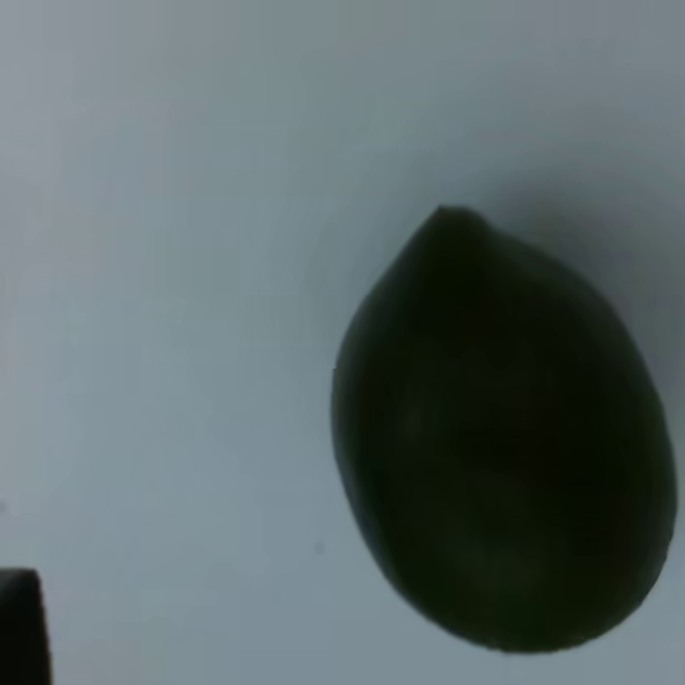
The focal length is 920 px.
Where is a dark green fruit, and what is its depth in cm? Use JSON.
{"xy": [502, 452], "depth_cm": 14.6}
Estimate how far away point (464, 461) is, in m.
0.148
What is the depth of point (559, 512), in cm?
14.6
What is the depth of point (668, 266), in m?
0.183
